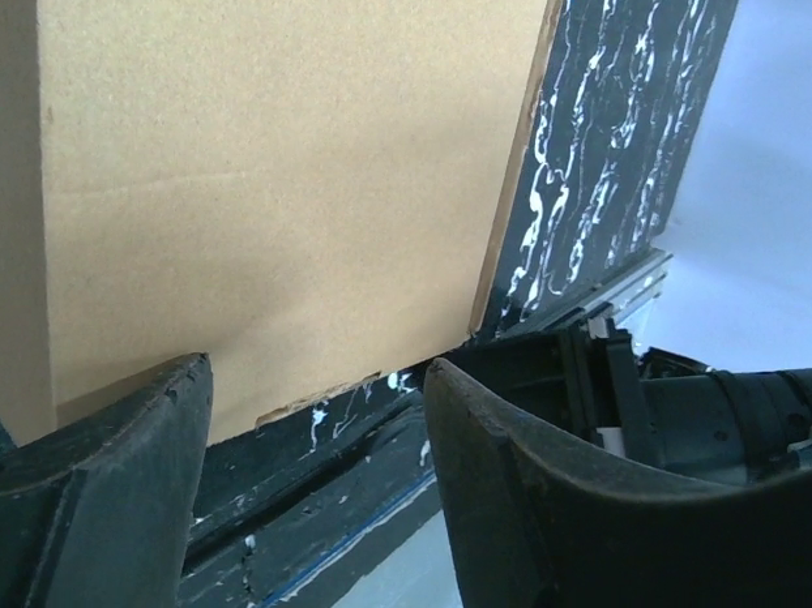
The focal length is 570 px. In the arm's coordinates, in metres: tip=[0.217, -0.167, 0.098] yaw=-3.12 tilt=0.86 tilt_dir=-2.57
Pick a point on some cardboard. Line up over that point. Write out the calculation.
Cardboard: at (231, 141)
Where the gripper would land: (260, 335)
Gap right in the picture ≈ -0.007 m
Gap up in the picture ≈ 0.057 m
Picture right, in the arm's axes = (cos(yaw), sin(yaw)) = (cos(-3.12), sin(-3.12)) = (-1.000, -0.022)
Picture up, in the arm's axes = (-sin(yaw), cos(yaw)) = (0.022, -1.000)
Move = gap right · picture right + gap up · picture up = -0.007 · (-1.000, -0.022) + 0.057 · (0.022, -1.000) = (0.008, -0.057) m
Target = tip + move = (0.217, -0.167) + (0.008, -0.057) = (0.225, -0.224) m
Length of the move = √(0.008² + (-0.057)²) = 0.058 m
Lined up before the move (within 0.02 m)? 0.058 ≥ 0.02, so no
